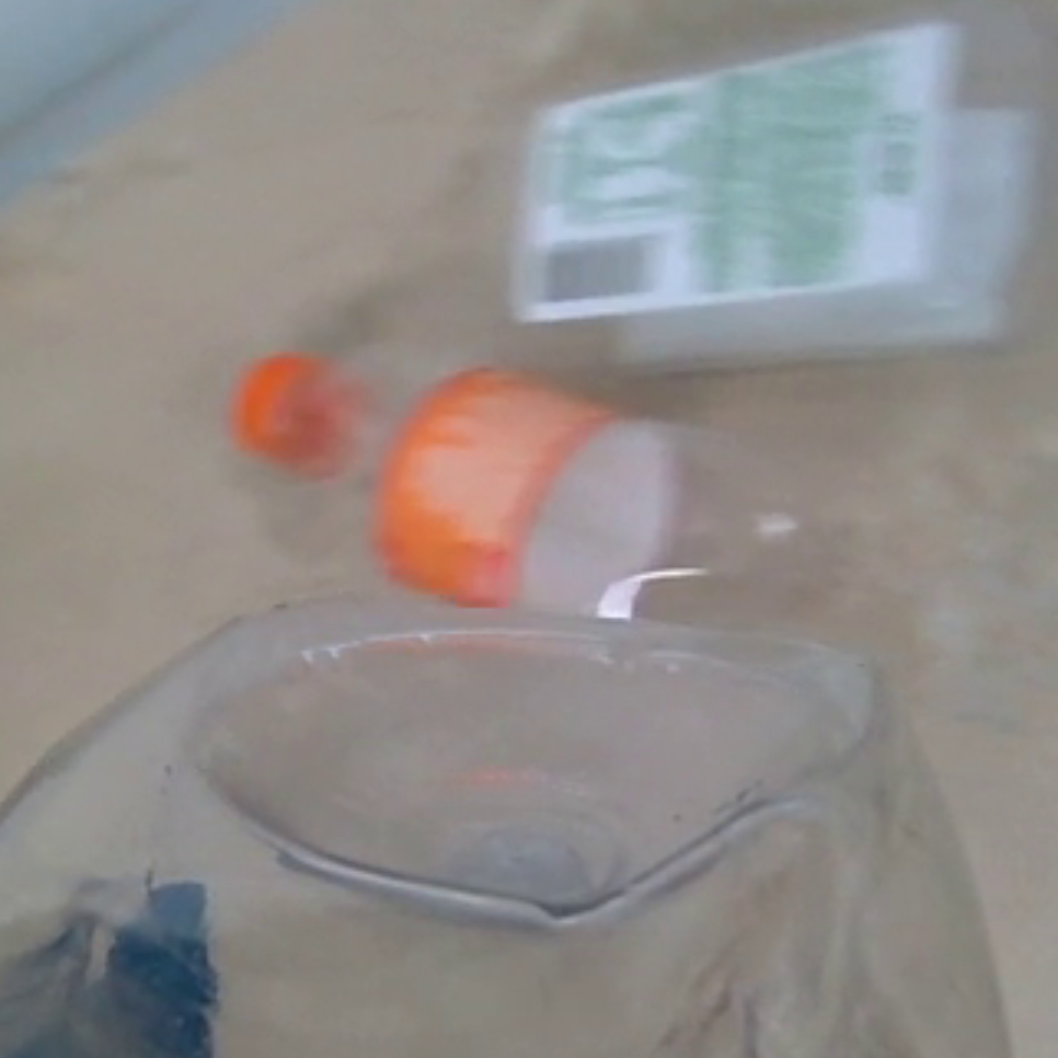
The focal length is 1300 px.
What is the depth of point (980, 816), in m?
0.265
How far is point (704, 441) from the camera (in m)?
0.312
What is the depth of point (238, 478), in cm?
40.4
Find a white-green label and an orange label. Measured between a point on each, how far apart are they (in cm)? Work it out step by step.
White-green label: at (780, 175), depth ~ 26.5 cm
Orange label: at (491, 438), depth ~ 27.8 cm
Gap across the image ~ 7.9 cm
Depth gap = 27.8 - 26.5 = 1.3 cm
Distance = sqrt(gap across the image**2 + depth gap**2) = sqrt(7.9**2 + 1.3**2) = 8.0 cm
